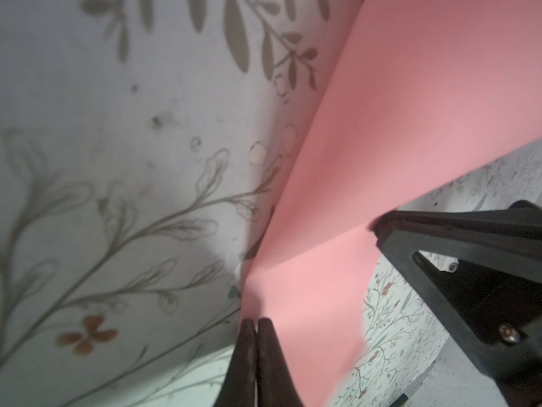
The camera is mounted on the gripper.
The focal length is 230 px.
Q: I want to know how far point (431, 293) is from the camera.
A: 11.7 cm
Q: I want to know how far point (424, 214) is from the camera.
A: 11.8 cm
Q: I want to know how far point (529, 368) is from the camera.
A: 10.5 cm
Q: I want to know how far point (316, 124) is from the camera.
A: 7.6 cm
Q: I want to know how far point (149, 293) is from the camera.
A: 6.3 cm
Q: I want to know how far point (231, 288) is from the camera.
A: 8.2 cm
